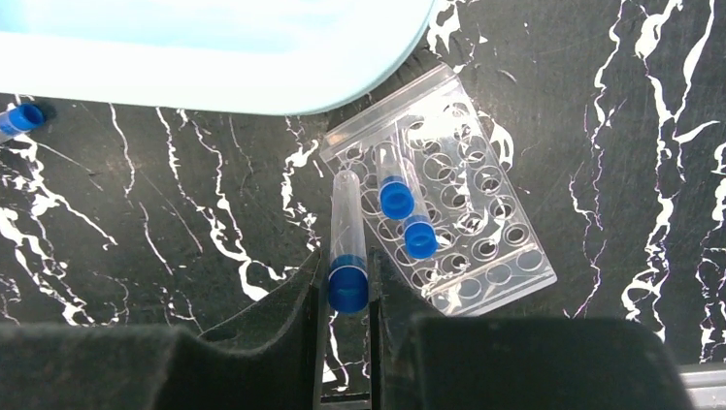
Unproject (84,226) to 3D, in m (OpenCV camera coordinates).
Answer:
(-0.176, 0.014, 0.267)

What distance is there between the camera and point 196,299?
29.2 centimetres

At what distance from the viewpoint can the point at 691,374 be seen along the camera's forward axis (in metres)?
0.32

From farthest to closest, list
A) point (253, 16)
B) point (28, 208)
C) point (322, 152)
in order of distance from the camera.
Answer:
1. point (28, 208)
2. point (322, 152)
3. point (253, 16)

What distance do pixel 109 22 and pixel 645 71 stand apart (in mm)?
277

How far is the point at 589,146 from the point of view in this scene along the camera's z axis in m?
0.24

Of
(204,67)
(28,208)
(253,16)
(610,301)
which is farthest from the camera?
(610,301)

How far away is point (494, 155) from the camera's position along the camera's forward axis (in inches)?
9.40

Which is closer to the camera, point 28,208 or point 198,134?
point 198,134

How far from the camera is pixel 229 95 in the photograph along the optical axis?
8.3 cm

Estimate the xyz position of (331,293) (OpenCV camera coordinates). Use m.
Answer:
(-0.009, 0.026, 0.125)

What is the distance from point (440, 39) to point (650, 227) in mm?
180

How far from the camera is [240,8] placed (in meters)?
0.21

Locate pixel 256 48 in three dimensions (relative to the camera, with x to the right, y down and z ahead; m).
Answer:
(-0.020, -0.030, 0.081)

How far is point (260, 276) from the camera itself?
28.2 centimetres

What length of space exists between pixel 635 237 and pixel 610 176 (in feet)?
0.16

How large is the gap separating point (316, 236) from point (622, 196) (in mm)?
190

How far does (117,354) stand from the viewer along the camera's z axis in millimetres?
32

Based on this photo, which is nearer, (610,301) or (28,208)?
(28,208)

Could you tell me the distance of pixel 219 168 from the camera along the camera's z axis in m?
0.25

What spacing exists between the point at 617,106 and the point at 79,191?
31.7 cm

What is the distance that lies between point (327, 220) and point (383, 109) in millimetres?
79

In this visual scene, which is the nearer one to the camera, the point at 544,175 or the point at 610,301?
the point at 544,175
